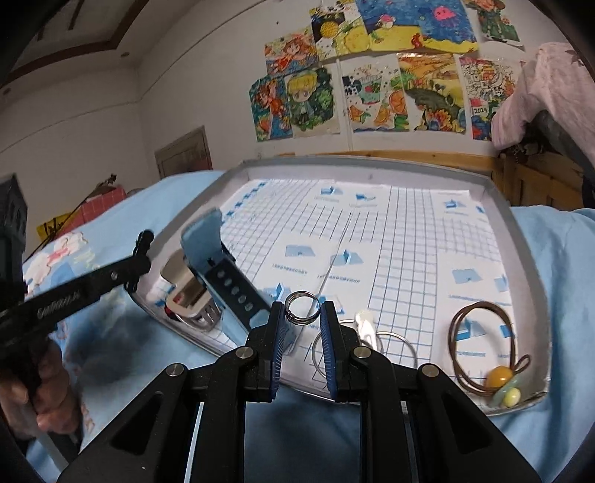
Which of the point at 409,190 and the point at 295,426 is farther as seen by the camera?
the point at 409,190

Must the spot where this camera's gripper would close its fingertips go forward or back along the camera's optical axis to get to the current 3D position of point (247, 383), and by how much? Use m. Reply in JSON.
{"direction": "back", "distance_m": 0.065}

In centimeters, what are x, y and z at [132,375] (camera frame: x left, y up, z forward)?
(12.8, -9.6, 12.0)

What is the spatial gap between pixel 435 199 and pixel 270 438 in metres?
0.259

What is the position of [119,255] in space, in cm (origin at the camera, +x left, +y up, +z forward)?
(23.4, -0.7, 23.0)

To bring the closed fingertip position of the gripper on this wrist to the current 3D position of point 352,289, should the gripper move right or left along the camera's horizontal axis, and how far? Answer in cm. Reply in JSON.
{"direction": "right", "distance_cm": 3.6}

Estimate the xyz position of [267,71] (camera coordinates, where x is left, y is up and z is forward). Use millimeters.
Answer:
(170, 947, 928)

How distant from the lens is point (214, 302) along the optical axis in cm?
14.6

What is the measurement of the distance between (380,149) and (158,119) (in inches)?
77.15

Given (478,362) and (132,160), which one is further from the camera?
(132,160)

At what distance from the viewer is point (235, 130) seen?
3.999 ft

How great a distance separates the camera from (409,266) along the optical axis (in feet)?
0.527

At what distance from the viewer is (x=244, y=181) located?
1.074ft

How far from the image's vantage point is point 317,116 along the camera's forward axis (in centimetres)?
94.5

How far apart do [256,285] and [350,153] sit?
94.9 cm

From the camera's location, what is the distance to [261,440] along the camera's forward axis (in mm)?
87

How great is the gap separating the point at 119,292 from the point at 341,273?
23.5 centimetres

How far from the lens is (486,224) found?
0.568 feet

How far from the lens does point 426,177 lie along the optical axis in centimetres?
23.1

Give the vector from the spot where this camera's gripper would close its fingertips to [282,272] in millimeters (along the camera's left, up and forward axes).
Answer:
(15, 19, 52)

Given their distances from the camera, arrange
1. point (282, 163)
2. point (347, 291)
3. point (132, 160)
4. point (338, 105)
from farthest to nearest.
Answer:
point (132, 160) > point (338, 105) > point (282, 163) > point (347, 291)

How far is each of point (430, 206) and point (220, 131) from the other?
1.445m

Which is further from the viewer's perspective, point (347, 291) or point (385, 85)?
point (385, 85)

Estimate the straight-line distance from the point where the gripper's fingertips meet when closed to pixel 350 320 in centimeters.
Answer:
3.4

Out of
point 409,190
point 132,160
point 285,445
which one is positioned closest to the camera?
point 285,445

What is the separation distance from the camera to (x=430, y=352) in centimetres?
11.1

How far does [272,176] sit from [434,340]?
285mm
